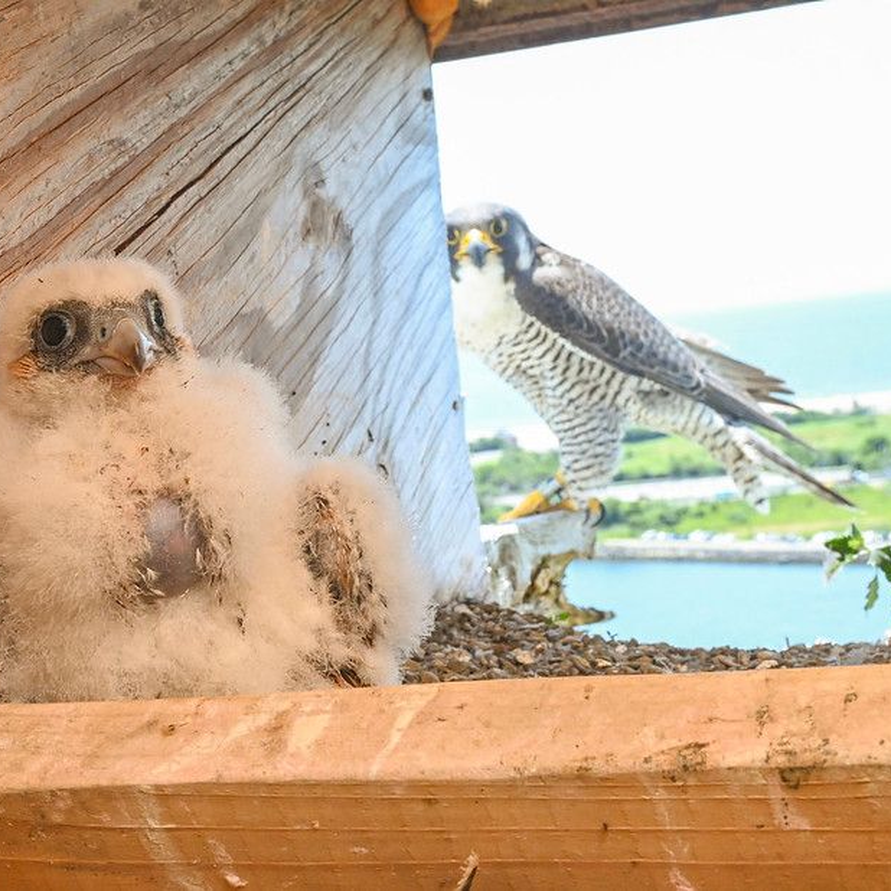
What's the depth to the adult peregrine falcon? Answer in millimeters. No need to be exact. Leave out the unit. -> 1446
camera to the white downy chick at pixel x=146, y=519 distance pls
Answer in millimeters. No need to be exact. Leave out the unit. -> 732
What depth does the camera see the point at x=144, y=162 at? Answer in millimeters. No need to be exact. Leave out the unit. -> 829
